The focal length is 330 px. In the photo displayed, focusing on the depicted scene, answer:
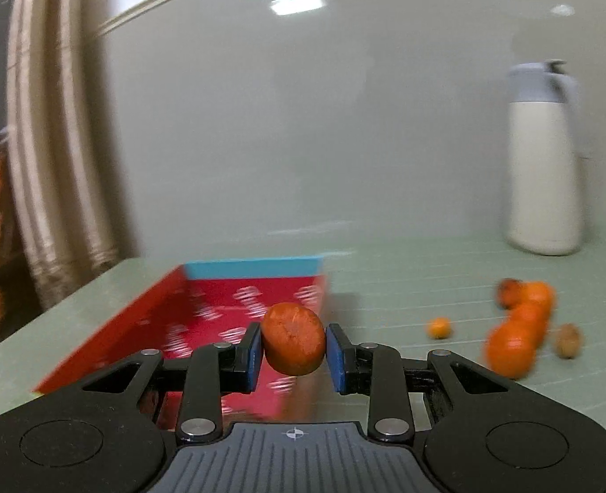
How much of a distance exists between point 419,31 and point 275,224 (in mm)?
421

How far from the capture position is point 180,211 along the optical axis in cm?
62.6

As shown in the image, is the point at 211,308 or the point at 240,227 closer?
the point at 211,308

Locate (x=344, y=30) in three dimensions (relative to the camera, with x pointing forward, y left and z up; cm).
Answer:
(45.6, -7.0, 35.4)

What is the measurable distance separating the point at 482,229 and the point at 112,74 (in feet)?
2.635

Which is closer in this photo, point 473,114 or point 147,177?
point 473,114

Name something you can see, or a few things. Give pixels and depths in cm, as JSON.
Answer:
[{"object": "red box", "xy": [216, 317], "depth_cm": 34.5}, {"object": "orange fruit", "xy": [293, 339], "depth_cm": 12.7}, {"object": "white jug", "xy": [546, 158], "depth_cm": 33.3}, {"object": "green mat", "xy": [428, 282], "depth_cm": 36.3}]

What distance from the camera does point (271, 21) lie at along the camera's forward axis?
1.556 feet

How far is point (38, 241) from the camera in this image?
1.749ft

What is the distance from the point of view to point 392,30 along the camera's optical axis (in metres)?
0.437

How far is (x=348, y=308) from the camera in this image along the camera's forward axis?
1.108 feet

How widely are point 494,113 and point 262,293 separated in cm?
45.3

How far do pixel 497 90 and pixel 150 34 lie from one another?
0.662m

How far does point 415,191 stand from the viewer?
513 mm

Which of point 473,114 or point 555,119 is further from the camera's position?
point 473,114

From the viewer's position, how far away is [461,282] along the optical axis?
34.8 centimetres

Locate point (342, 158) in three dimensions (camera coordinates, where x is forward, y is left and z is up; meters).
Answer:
(0.525, -0.064, 0.144)

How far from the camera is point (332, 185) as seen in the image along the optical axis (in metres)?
0.543
